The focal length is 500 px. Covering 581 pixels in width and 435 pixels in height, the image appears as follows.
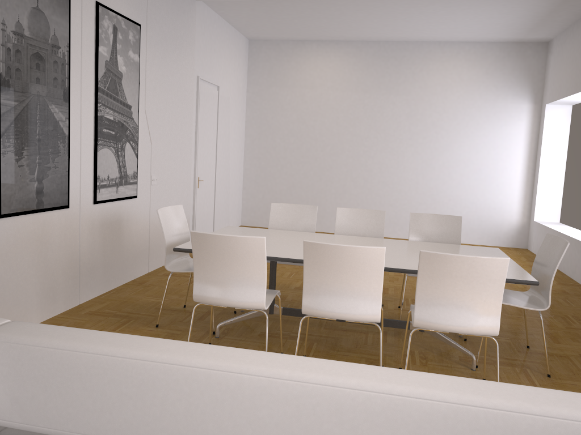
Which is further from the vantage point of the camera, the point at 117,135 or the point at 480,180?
the point at 480,180

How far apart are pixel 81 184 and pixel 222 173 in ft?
13.7

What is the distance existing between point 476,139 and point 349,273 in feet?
21.9

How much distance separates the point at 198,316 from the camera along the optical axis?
4290 mm

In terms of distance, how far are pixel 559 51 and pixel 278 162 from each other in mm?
4947

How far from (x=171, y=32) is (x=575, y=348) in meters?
5.16

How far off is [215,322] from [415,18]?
5.50m

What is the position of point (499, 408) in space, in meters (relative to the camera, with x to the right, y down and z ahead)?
(0.50, 0.48, 1.20)

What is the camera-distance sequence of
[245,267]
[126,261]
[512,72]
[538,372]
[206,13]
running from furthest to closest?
[512,72]
[206,13]
[126,261]
[538,372]
[245,267]

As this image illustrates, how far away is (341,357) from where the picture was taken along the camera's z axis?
3.58 meters

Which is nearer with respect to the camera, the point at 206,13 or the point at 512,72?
the point at 206,13

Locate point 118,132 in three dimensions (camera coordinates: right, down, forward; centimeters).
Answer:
(-166, -72, 484)

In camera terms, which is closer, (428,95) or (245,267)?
(245,267)

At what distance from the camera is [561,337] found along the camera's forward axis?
4240 mm

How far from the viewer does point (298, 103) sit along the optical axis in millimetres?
9297

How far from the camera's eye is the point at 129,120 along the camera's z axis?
5.03 meters

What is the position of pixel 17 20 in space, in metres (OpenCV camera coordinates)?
(-1.89, -1.29, 3.47)

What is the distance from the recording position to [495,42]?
8538 millimetres

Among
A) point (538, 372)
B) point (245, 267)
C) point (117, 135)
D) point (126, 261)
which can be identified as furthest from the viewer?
point (126, 261)

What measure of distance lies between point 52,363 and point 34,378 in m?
0.07

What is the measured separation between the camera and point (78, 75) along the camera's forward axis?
420 centimetres

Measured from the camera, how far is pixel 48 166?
3894 mm

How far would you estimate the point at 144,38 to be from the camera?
5237 mm
